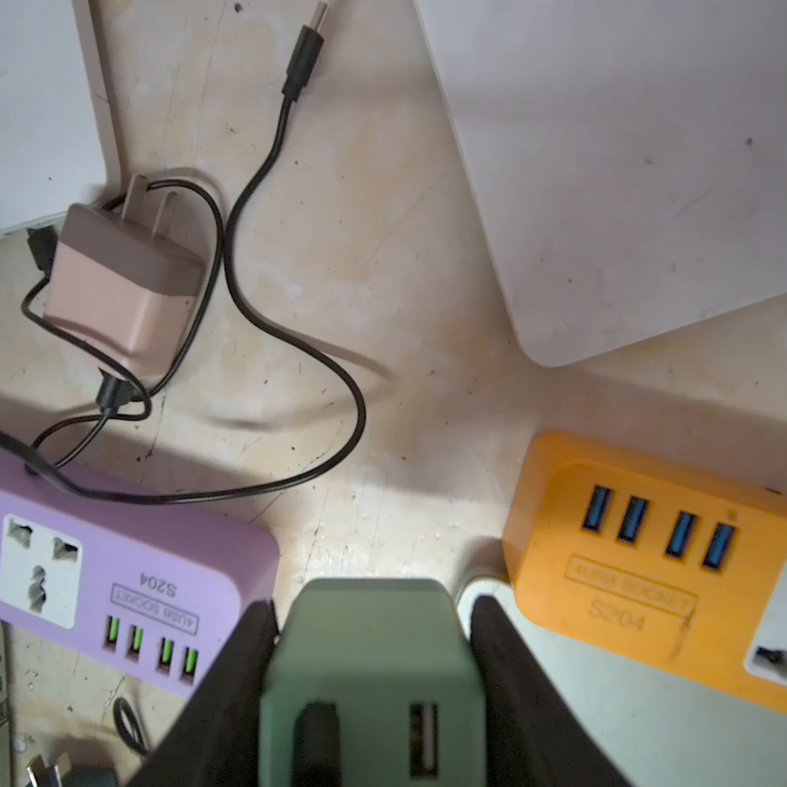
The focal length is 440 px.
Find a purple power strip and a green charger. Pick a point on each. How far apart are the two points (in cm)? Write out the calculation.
Purple power strip: pixel (134, 583), depth ~ 15.3 cm
Green charger: pixel (370, 703), depth ~ 7.1 cm
Offset in the image plane ~ 8.3 cm
Depth offset = 15.3 - 7.1 = 8.2 cm
Distance = sqrt(offset in the image plane**2 + depth offset**2) = sqrt(8.3**2 + 8.2**2) = 11.7 cm
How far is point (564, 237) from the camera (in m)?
0.13
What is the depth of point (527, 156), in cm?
13.2
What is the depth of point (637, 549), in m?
0.12
